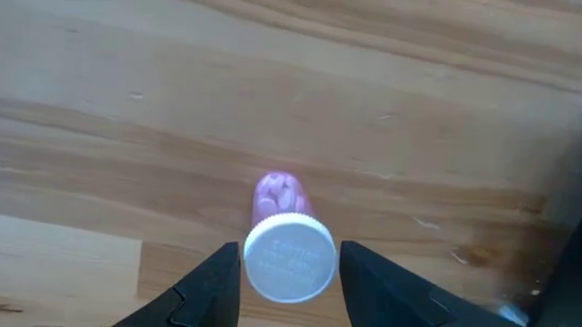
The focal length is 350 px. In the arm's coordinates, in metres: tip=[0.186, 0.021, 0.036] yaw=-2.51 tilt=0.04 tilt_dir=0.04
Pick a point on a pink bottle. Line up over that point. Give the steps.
Pink bottle: at (287, 247)
Spot straight below the gripper: (296, 253)
Error right in the picture ≈ -0.003 m
Error up in the picture ≈ 0.007 m
Picture right, in the arm's axes = (cos(yaw), sin(yaw)) = (cos(-2.51), sin(-2.51)) = (-0.807, -0.590)
Picture up, in the arm's axes = (-sin(yaw), cos(yaw)) = (0.590, -0.807)
Move = error right × picture right + error up × picture up = -0.003 × (-0.807, -0.590) + 0.007 × (0.590, -0.807) = (0.007, -0.004) m
Target = tip + move = (0.186, 0.021) + (0.007, -0.004) = (0.193, 0.017) m
Distance to move = √(0.007² + (-0.004)²) = 0.008 m
Lined up before the move (within 0.02 m)? 0.008 < 0.02, so yes
